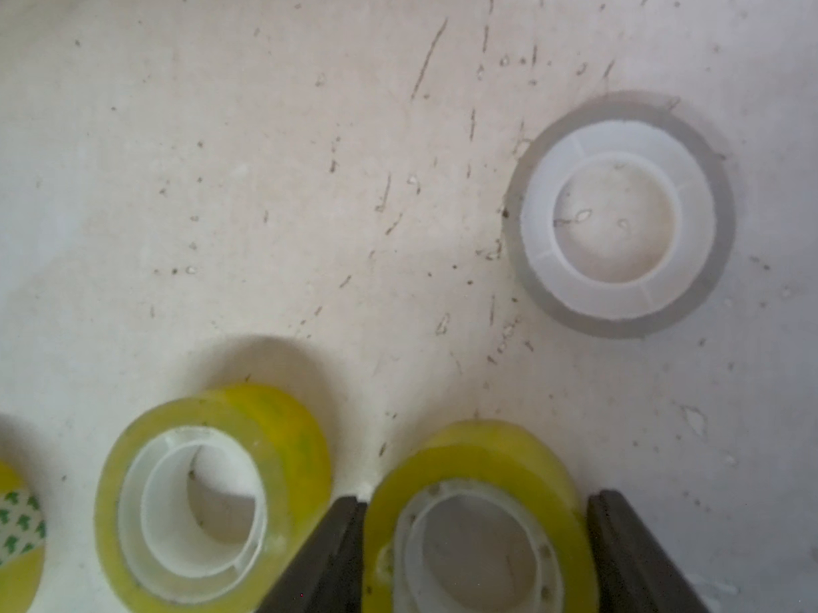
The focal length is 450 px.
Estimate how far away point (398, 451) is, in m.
0.107
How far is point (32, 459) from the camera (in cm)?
12.3
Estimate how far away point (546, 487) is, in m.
0.084
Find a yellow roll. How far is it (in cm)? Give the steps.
Position in the image: (484, 467)
Opposite edges: (364, 546), (589, 546)
Apparent span = 589 − 364 = 225 px
Actual span ≈ 4.3 cm
Depth = focal length × actual span / apparent span = 450 × 4.3 / 225 = 8.6 cm
